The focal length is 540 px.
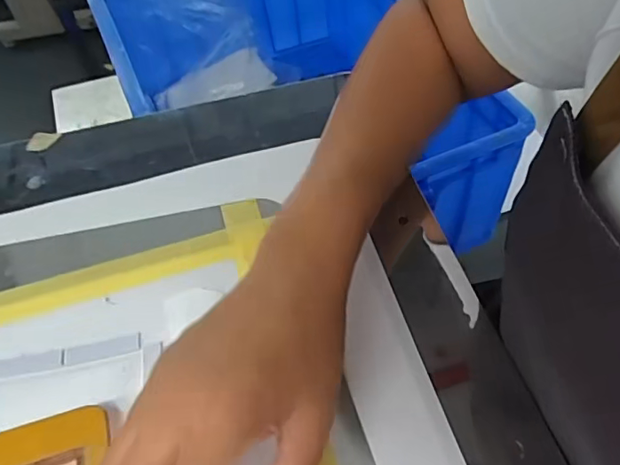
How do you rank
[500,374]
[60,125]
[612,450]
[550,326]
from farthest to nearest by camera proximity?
[60,125]
[500,374]
[550,326]
[612,450]

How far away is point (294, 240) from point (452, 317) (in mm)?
342

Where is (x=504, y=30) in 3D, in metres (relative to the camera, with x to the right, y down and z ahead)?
(0.115, -0.120, 0.298)

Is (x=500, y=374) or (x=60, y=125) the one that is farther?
(x=60, y=125)

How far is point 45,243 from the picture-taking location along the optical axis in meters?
0.387

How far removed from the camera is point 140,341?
33.5 centimetres

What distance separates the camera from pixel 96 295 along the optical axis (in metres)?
0.359

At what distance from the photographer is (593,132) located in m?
0.215

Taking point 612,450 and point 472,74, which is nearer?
point 612,450

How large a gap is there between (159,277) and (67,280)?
57 millimetres

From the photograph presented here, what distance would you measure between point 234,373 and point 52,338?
0.153 m

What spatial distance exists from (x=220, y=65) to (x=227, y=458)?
0.678 meters

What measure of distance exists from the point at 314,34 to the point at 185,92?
24.7 centimetres

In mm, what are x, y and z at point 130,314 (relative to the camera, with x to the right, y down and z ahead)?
(-104, 48, 346)

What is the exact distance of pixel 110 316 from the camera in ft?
1.143

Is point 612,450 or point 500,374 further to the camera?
point 500,374

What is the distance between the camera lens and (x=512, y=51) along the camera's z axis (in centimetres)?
30.0

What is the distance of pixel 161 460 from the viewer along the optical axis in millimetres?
237

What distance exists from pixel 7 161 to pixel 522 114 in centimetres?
44.5

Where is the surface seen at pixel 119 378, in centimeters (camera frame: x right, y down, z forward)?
(-10.2, 8.0, 32.4)

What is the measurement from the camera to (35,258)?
0.385 metres

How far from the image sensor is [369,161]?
31.9cm

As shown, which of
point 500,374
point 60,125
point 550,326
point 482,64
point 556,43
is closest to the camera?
point 550,326
